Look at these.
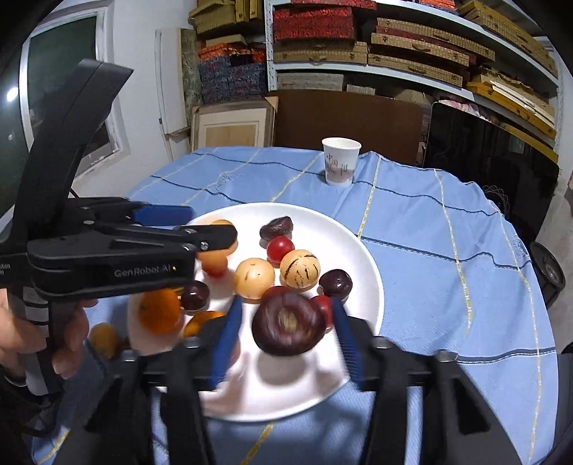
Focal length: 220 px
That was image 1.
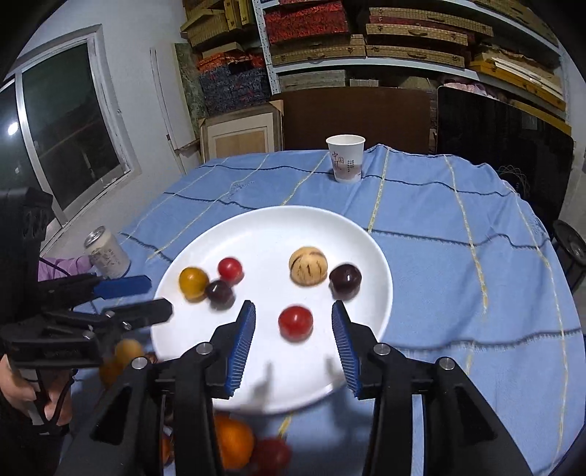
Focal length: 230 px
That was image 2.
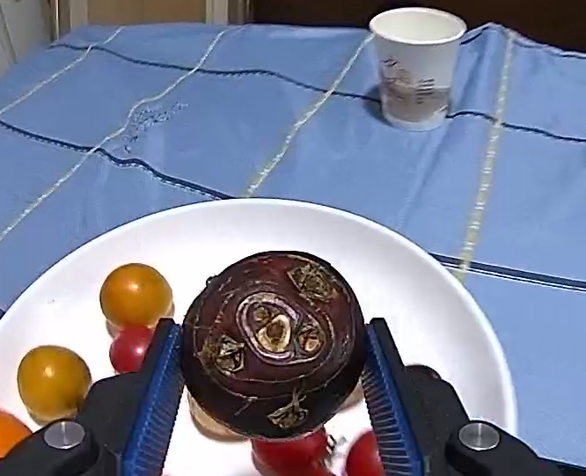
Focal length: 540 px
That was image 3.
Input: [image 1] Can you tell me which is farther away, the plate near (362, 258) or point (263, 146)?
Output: Point (263, 146)
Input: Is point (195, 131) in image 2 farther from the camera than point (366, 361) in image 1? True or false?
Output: True
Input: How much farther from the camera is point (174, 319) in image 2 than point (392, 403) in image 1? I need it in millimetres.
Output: 175mm
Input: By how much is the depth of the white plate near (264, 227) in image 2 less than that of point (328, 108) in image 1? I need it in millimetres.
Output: 775mm
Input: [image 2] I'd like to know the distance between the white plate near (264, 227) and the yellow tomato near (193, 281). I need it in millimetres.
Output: 124mm
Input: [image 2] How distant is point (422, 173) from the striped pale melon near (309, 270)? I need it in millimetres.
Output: 366mm
